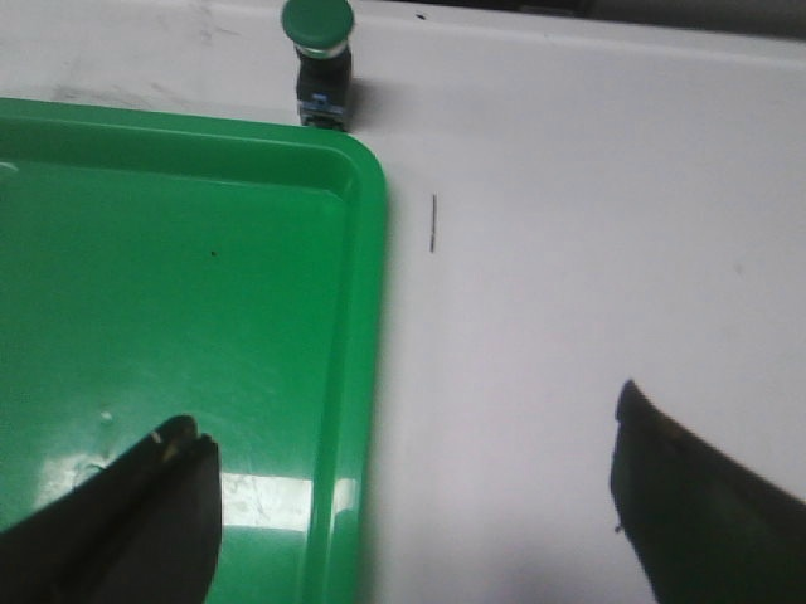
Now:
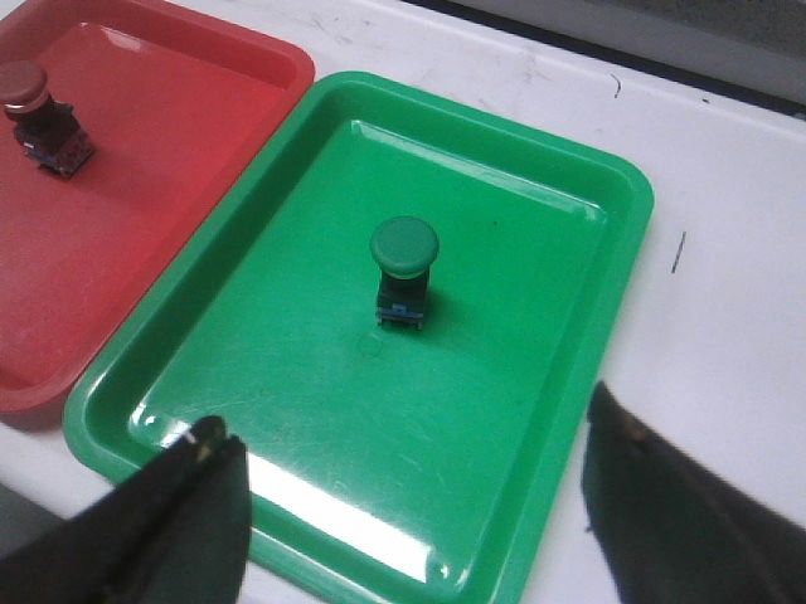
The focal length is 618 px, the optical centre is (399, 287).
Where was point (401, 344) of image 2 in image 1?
hidden
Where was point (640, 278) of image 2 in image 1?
[399, 268]
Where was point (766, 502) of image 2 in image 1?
[579, 484]
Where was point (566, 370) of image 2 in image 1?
[337, 429]
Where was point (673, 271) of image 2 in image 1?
[432, 249]
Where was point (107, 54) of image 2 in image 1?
out of view
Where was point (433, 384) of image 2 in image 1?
hidden
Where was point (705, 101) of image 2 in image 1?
[421, 17]
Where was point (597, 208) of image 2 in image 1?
[332, 195]
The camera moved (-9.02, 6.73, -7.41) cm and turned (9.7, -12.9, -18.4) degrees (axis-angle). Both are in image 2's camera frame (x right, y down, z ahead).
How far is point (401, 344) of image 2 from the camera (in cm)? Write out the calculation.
Match in image 1: hidden, so can't triangulate
Estimated depth ≈ 39.1 cm
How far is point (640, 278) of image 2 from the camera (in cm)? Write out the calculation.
Match in image 1: (399, 268)
Lens distortion: small
Without the rotation = (399, 268) rotated by (-9.7, 12.9, 18.4) degrees = (528, 397)
Shift in y = 397 − 278 = 119 px
Pixels from centre = 397 − 287 = 110 px
Depth = (focal length × move down − pixels from centre × move ahead) ÷ shift = (618 × 6.73 − 110 × (-7.41)) ÷ 119 = (4159.14 − (-815.1)) ÷ 119 = 4974.24 ÷ 119 = 41.8 cm
